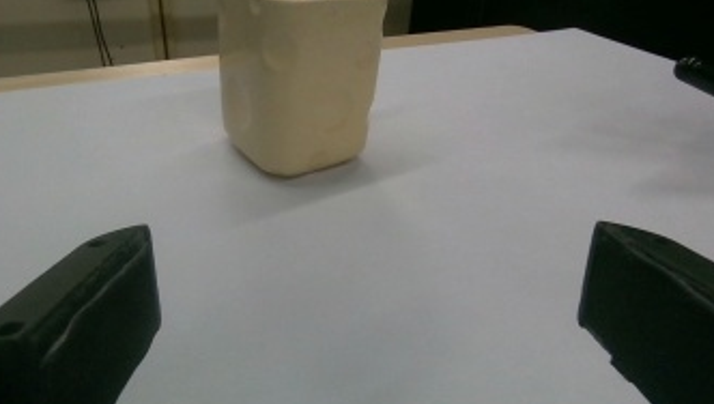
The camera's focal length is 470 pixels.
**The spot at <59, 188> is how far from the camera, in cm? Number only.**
26

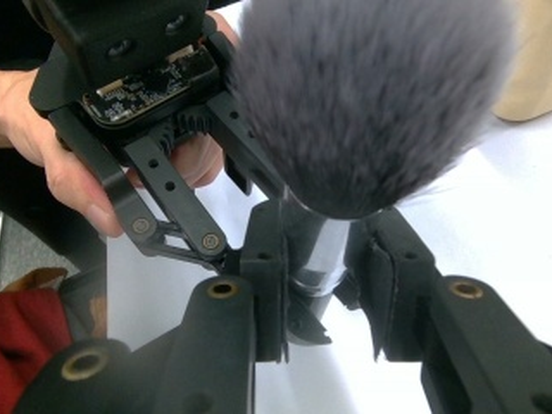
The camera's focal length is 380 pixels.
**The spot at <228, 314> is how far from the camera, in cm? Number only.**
6

